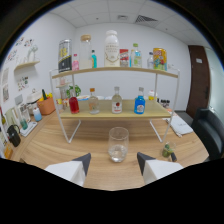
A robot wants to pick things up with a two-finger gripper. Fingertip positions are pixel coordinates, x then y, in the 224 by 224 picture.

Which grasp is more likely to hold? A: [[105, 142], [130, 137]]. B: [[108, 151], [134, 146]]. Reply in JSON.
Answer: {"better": "A", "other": "slips"}

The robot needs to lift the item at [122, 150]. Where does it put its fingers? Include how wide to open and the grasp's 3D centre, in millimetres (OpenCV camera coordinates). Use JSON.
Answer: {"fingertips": [[105, 139], [131, 140]], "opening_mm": 83, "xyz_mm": [21, 90, 277]}

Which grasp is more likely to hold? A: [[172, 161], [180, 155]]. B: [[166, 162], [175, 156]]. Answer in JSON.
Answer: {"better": "B", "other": "finger_hits_object"}

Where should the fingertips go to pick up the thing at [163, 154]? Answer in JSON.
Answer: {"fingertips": [[163, 157], [176, 150]]}

